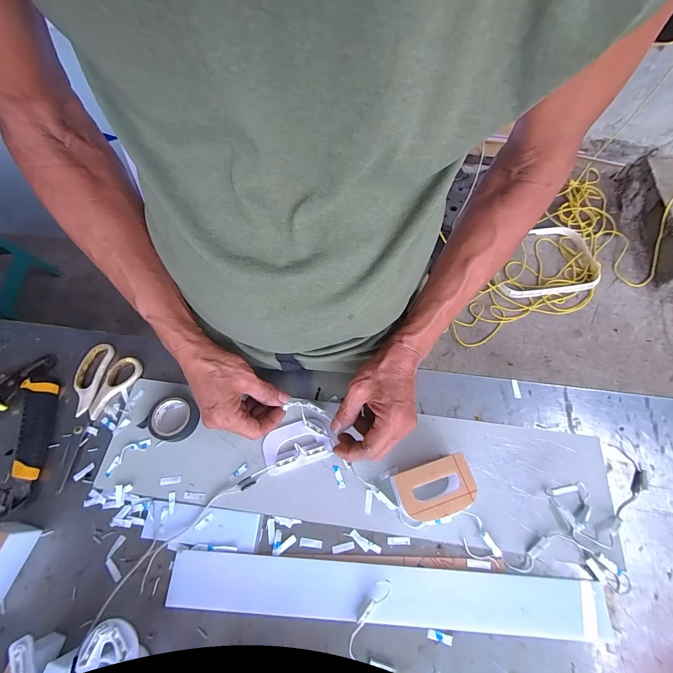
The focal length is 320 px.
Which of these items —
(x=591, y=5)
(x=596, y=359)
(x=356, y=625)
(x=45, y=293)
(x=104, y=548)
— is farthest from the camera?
(x=45, y=293)

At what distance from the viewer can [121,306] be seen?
142.3cm

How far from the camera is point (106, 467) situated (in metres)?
0.396

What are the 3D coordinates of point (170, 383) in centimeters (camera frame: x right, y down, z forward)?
(-22.8, 6.4, 43.8)

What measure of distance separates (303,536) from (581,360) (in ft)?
4.343

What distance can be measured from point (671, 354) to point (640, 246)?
1.643 ft

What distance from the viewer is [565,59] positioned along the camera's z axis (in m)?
0.161

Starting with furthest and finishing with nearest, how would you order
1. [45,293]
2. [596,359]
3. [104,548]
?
[45,293]
[596,359]
[104,548]

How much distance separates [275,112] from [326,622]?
446 millimetres

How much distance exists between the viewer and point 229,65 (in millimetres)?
158

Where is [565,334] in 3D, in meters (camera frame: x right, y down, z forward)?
(0.921, -0.010, 1.277)

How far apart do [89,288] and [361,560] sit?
66.28 inches

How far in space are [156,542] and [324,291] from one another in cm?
34.7

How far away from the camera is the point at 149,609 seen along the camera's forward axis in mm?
338

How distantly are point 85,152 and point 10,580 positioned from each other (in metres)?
0.457

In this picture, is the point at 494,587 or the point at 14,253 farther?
the point at 14,253

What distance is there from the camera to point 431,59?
15.4cm

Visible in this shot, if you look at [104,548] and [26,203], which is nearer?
[104,548]

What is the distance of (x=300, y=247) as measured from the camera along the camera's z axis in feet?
0.791

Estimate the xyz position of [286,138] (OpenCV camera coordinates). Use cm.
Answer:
(-3.1, -12.3, 19.7)

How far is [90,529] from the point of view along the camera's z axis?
373mm

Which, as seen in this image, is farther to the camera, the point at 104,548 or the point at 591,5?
the point at 104,548

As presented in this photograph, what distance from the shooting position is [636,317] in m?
1.293
